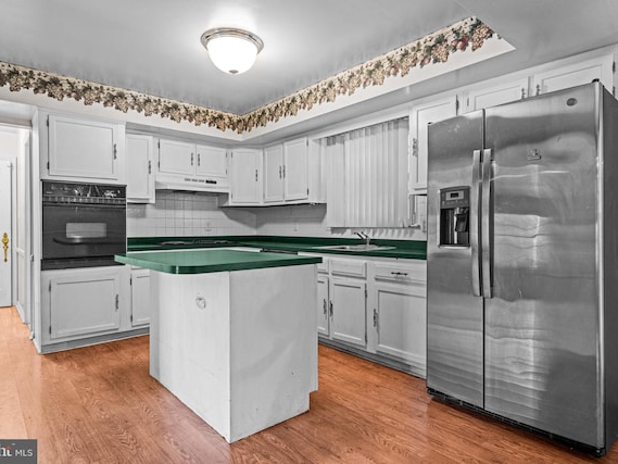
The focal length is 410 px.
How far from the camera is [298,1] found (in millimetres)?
2496

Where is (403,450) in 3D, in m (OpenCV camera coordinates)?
(0.47, 1.09, 2.04)

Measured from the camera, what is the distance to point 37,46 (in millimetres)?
3146

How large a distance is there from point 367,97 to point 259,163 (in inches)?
83.7

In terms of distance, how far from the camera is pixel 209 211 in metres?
5.45

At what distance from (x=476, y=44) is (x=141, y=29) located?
2.28m

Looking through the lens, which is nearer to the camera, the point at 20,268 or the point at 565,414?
the point at 565,414

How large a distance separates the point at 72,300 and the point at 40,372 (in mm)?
775

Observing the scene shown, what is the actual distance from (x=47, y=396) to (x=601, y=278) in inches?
131

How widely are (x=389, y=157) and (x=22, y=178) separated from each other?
415 cm

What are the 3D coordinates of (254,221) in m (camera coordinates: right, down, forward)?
(-0.78, -0.16, 5.86)

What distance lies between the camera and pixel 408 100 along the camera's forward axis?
3.46 metres

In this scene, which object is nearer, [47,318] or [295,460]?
[295,460]

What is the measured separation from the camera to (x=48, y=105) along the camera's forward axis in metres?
3.70

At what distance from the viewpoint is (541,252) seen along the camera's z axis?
2.09 metres

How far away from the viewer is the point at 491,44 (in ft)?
8.43

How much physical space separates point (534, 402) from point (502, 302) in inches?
20.6

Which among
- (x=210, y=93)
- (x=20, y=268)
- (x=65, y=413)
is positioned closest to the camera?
(x=65, y=413)

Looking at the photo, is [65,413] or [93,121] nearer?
[65,413]

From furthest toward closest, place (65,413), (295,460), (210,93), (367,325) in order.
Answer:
(210,93) > (367,325) > (65,413) > (295,460)

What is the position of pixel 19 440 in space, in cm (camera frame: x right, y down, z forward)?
(-153, 110, 215)

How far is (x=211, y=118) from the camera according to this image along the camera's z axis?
485cm

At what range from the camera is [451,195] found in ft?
8.10
